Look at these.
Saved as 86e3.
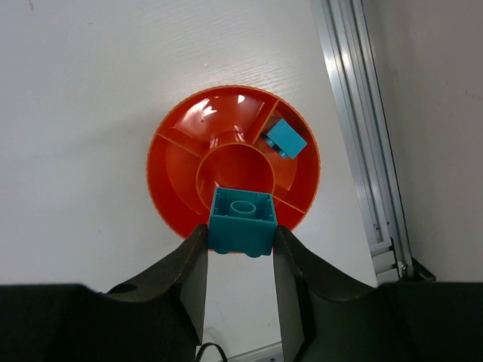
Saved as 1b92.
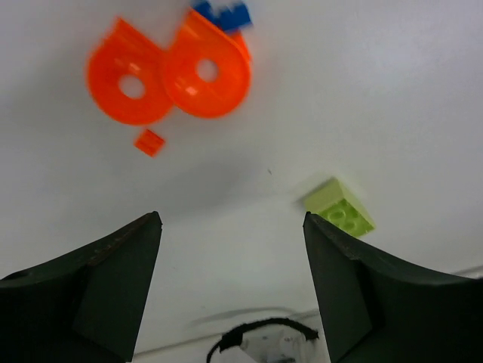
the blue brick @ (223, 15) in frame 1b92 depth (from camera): 5.9 inches.
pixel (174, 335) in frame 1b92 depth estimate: 15.1 inches.
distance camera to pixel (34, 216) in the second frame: 9.7 inches.
